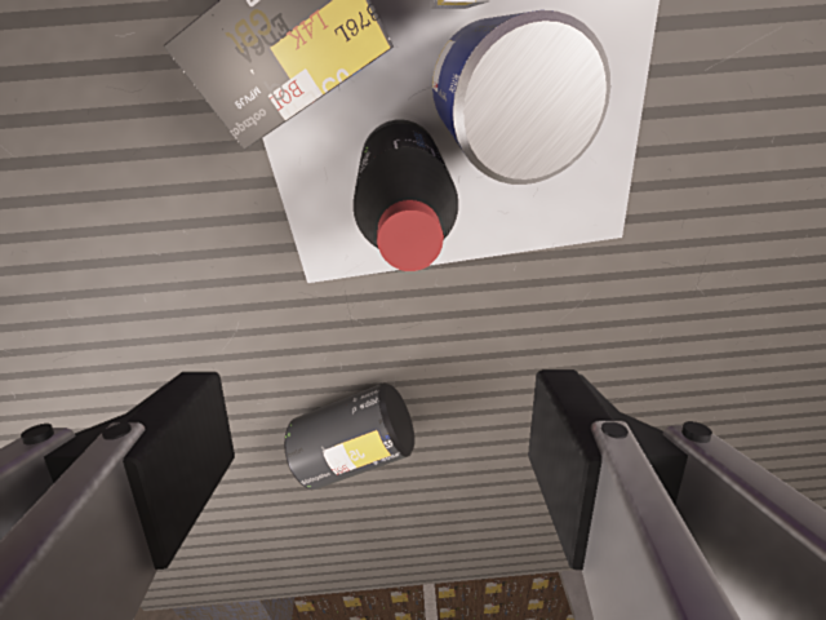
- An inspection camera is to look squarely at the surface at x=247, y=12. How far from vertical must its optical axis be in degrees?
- 0°
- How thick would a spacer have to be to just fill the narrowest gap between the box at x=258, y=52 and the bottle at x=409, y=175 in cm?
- 4cm
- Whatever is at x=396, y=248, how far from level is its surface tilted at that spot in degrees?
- 0°
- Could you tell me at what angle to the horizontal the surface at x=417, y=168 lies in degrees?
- 61°
